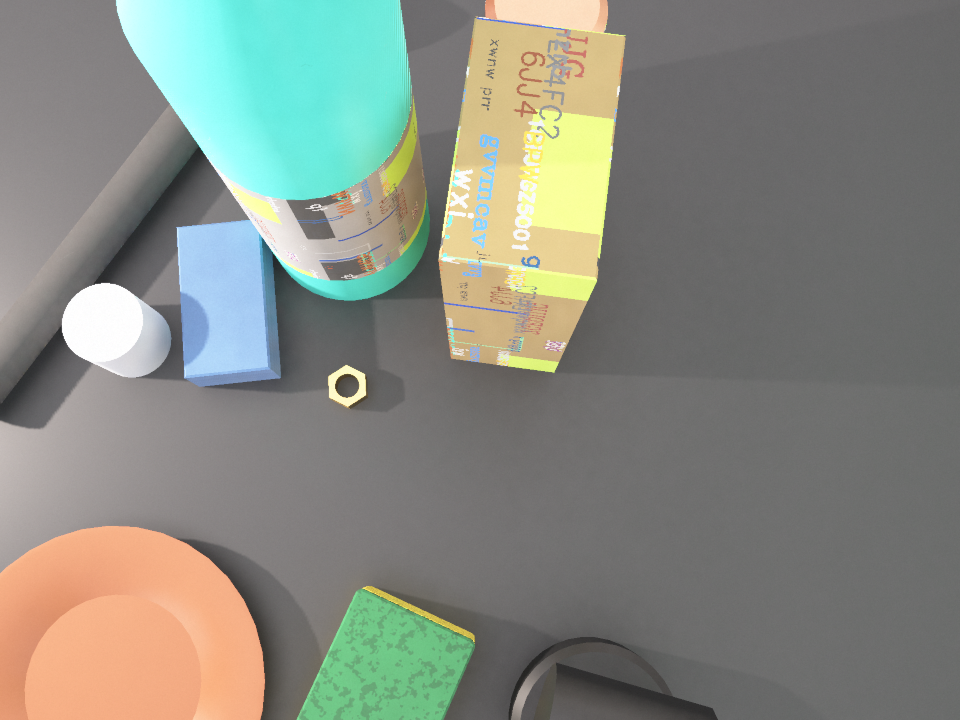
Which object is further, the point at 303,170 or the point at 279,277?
the point at 279,277

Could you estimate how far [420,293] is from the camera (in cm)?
52.1

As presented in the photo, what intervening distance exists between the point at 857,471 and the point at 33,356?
437 millimetres

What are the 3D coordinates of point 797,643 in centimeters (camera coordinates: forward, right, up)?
(48.7, 16.2, -14.5)

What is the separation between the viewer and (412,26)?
21.67 inches

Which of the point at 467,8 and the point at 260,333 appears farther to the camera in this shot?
the point at 467,8

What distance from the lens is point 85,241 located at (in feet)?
1.636

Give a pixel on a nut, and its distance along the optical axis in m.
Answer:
[341, 376], 0.504 m

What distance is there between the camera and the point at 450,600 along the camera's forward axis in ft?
1.608

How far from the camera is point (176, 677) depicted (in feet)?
1.569

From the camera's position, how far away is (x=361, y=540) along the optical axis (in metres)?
0.496

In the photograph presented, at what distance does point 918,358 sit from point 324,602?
34.1 cm

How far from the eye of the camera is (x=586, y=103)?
344mm

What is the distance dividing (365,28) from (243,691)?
328 mm

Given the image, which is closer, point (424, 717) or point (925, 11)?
point (424, 717)

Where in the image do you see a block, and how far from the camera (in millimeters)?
(227, 304), 489 millimeters

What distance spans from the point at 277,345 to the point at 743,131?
28.6 centimetres

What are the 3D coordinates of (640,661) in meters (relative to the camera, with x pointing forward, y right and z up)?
(0.453, 0.076, -0.143)

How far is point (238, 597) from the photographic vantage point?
1.556ft
